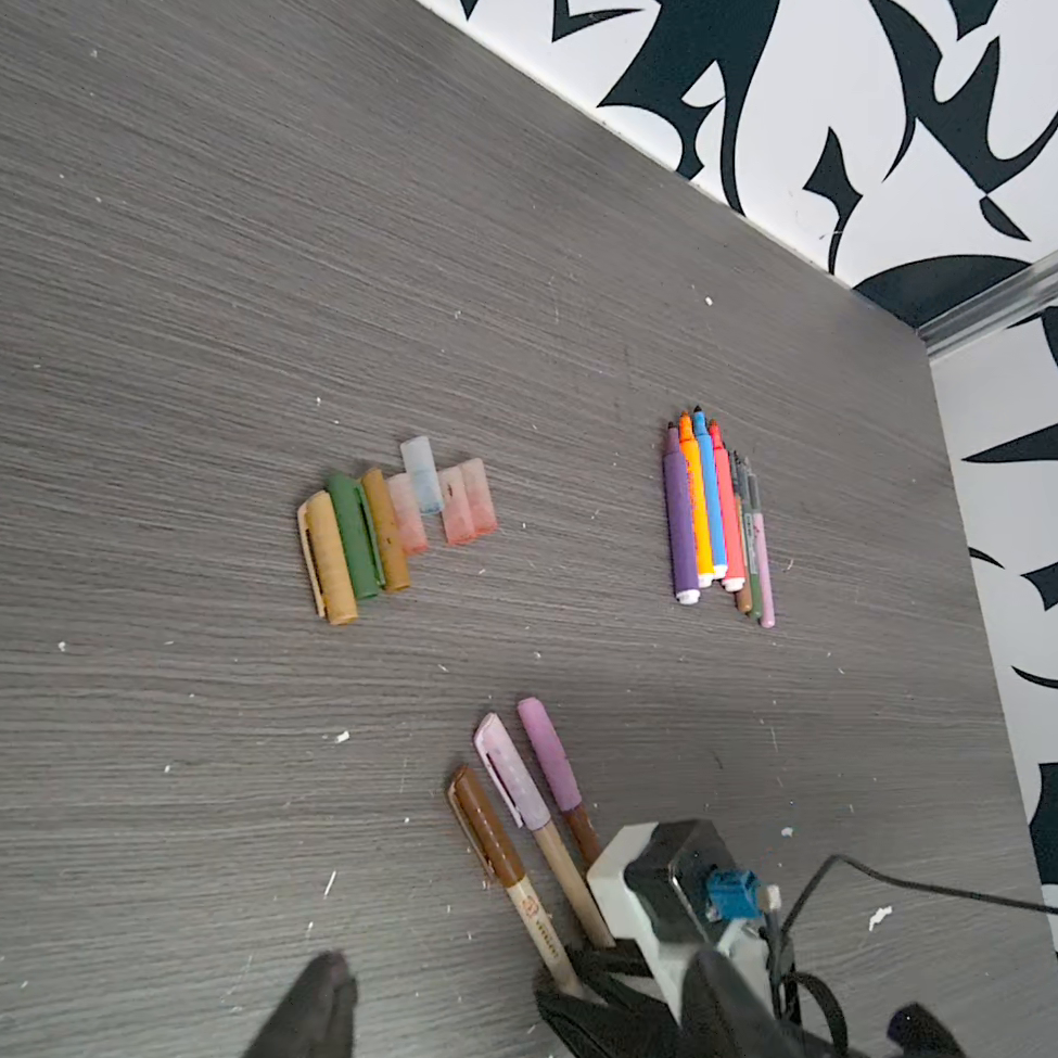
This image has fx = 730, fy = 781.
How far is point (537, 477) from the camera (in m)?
0.439
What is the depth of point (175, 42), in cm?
36.8
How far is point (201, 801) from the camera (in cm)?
29.1
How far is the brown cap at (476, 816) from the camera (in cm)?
33.3
